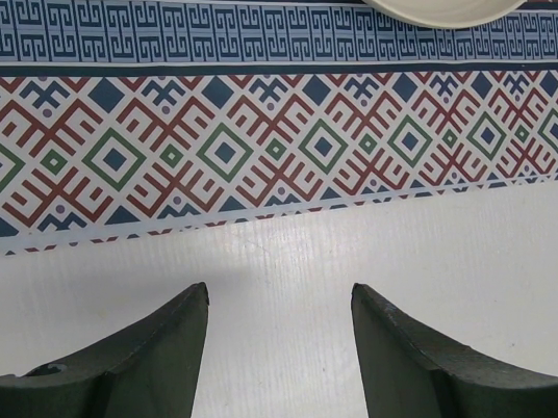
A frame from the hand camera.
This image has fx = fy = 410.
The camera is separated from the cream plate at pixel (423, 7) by 268mm.
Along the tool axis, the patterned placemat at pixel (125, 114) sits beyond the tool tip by 118mm.
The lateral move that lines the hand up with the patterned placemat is 87mm to the left.
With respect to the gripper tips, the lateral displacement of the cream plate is 94mm to the right.
